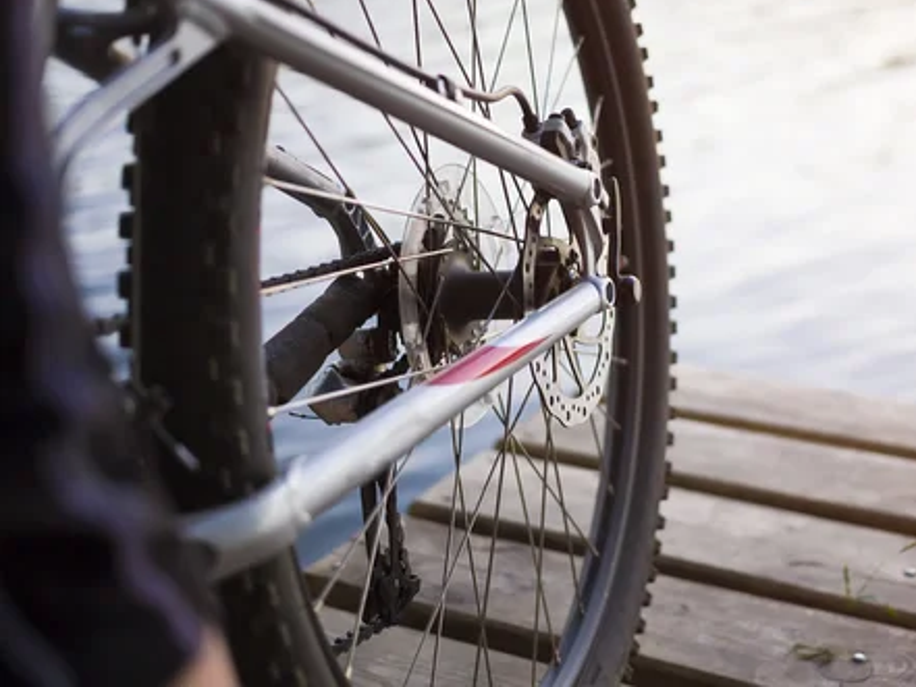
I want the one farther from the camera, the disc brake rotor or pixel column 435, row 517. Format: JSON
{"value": "pixel column 435, row 517"}
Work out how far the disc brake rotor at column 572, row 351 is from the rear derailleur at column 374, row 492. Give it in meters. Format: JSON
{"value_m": 0.17}
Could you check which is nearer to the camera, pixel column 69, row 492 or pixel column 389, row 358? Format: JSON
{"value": "pixel column 69, row 492"}
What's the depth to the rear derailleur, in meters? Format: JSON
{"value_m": 1.46}
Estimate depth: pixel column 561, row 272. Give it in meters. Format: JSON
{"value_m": 1.50}
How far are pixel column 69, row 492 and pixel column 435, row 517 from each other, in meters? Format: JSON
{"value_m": 1.16}
